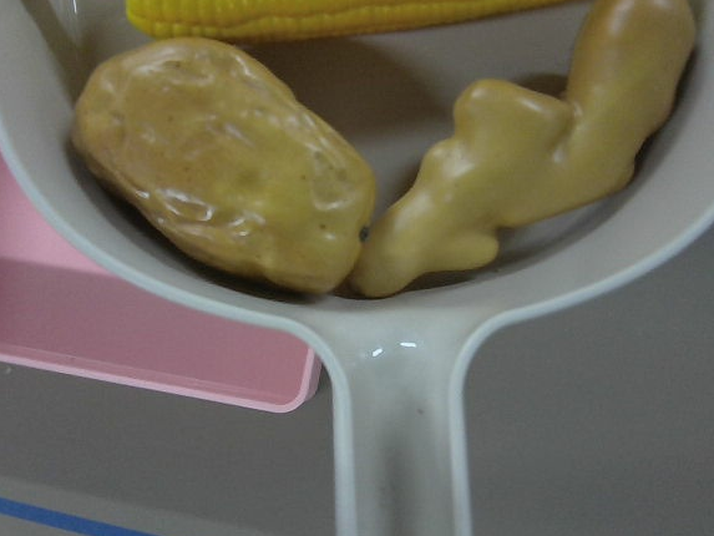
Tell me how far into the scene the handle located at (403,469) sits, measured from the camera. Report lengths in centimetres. Roughly 13.2 cm from the viewpoint.
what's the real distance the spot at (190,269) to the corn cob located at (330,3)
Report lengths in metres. That's roughly 0.088 m.
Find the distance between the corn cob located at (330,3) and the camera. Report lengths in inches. It's roughly 6.8 in from the lens.
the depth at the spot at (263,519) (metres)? Somewhere near 0.390 m.
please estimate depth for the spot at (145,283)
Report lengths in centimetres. Roughly 13.2 cm from the viewpoint.
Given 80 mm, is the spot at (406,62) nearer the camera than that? no
